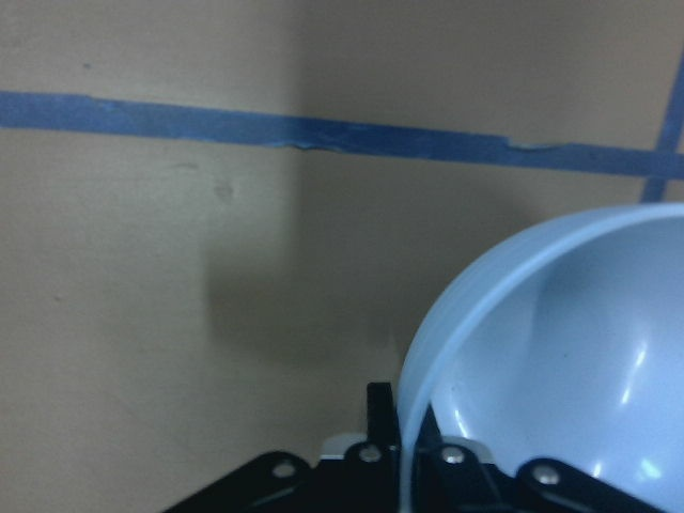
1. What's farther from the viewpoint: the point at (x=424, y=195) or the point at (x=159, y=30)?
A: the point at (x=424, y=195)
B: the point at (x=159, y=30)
A
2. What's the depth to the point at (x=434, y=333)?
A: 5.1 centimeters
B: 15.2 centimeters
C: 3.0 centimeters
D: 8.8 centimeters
B
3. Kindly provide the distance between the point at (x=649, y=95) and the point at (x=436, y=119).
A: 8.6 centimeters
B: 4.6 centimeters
A
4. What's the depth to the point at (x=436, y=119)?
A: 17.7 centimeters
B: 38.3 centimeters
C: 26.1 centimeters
A
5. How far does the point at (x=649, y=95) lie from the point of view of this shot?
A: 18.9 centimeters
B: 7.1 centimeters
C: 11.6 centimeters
A
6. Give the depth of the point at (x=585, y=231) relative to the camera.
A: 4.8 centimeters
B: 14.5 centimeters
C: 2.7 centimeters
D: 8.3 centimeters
B
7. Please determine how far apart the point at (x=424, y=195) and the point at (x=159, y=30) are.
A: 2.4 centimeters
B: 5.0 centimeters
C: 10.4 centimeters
C
